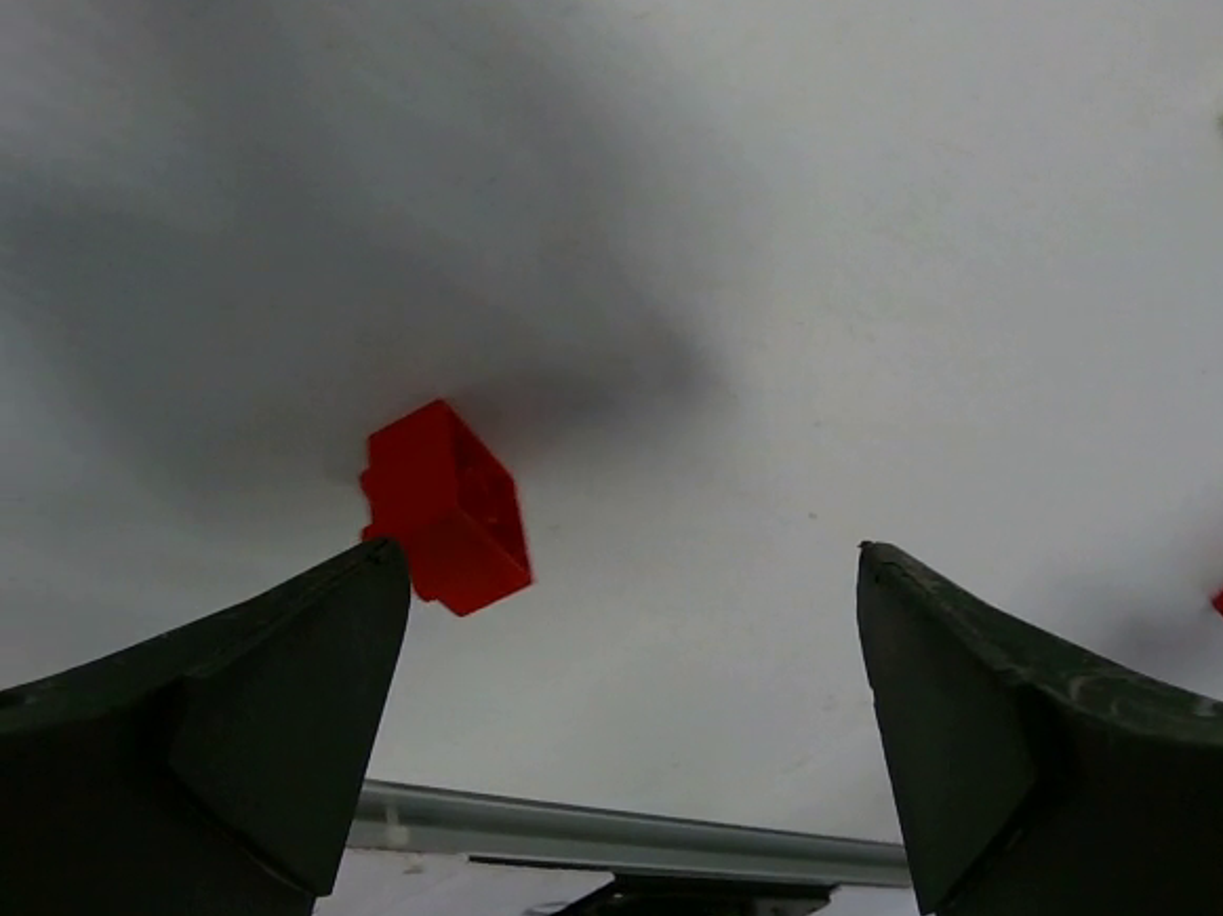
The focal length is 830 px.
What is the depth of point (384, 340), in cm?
16.1
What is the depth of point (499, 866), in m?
0.360
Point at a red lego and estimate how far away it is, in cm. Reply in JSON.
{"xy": [443, 498], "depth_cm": 15.9}
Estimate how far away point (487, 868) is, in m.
0.357
